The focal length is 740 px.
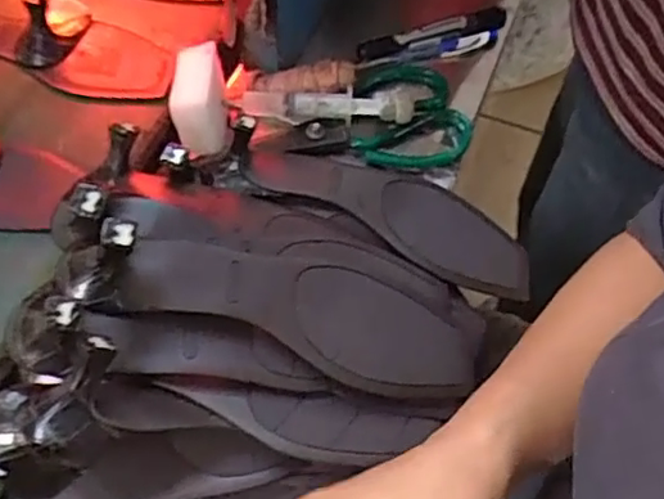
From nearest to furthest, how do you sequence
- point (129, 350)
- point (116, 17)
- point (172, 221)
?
1. point (129, 350)
2. point (172, 221)
3. point (116, 17)

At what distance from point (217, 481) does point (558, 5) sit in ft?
4.969

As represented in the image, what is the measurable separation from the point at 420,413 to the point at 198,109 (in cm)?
25.0

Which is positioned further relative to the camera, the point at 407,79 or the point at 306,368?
the point at 407,79

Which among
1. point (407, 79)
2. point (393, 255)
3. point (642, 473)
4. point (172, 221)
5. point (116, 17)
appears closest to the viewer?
point (642, 473)

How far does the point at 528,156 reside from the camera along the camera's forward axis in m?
1.600

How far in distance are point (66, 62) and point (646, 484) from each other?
550 millimetres

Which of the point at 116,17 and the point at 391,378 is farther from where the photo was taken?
the point at 116,17

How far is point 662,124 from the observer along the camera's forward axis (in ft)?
1.837

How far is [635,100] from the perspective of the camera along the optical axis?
57.8 centimetres

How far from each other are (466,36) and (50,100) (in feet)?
1.144

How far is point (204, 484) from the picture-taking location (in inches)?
15.94

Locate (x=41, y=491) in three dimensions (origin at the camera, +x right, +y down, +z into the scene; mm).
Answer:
(-160, 134, 413)

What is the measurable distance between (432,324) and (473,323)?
0.110ft

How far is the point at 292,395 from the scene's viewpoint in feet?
1.374

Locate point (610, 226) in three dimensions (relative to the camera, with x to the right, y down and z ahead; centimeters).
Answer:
(24.2, -2.0, 63.4)

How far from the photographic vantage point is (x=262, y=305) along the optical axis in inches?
16.70

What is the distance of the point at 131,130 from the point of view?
472 mm

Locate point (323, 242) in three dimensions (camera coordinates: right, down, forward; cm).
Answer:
(-0.6, -0.4, 47.2)

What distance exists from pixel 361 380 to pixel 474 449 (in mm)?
139

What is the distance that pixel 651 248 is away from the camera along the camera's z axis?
0.402 metres

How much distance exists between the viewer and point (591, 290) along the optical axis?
40.2cm

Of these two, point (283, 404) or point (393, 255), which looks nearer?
point (283, 404)
